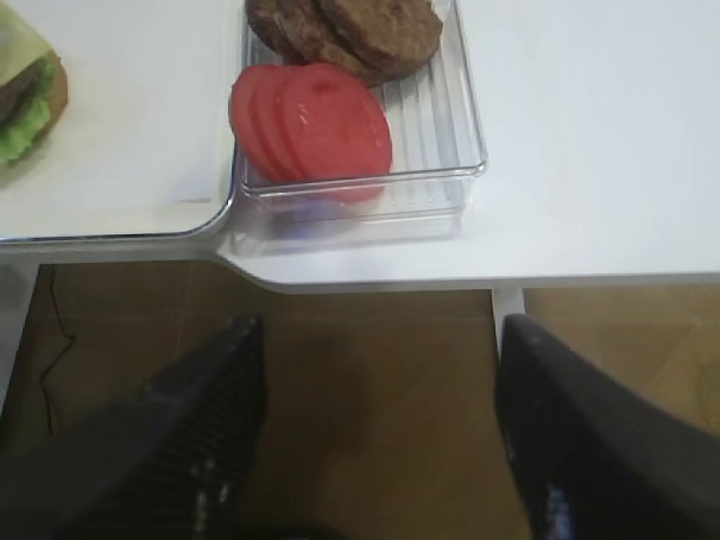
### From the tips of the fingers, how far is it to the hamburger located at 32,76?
about 34.6 cm

